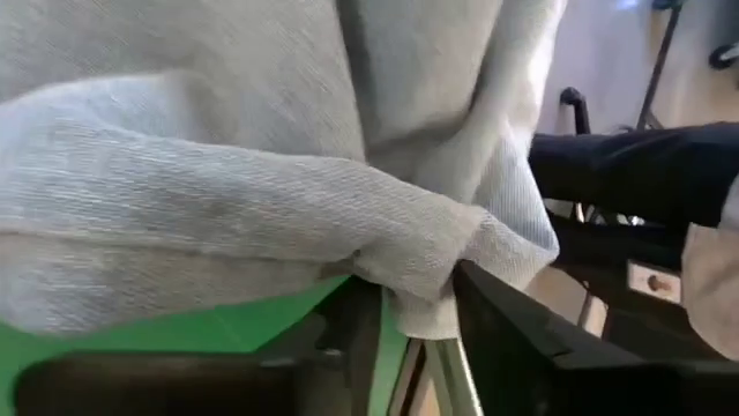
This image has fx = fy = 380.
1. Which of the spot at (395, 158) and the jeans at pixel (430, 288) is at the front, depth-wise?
jeans at pixel (430, 288)
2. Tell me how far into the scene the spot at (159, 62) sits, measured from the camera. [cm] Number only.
9.9
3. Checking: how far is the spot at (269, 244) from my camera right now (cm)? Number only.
8.4
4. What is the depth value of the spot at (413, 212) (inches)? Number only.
3.6
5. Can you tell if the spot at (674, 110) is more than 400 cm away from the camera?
no
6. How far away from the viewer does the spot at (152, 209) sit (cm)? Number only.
7.6
